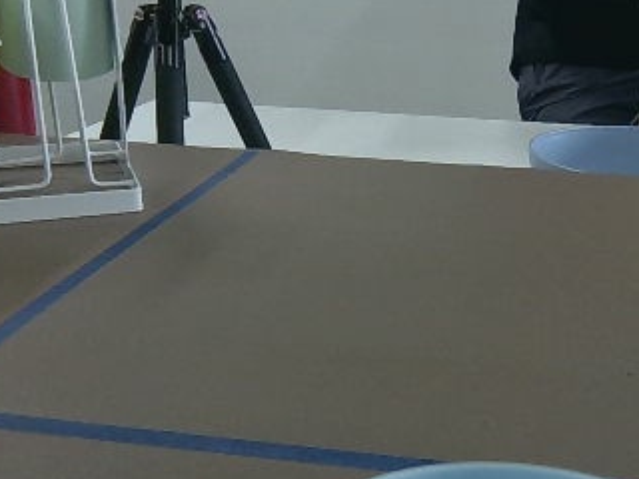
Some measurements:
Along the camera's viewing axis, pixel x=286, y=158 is 27 in out.
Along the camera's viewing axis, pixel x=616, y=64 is 57 in out.
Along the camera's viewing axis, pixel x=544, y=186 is 24 in out.
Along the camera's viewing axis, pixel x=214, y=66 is 35 in out.
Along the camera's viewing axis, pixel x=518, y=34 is 63 in out.
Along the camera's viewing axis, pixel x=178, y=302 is 17 in out.
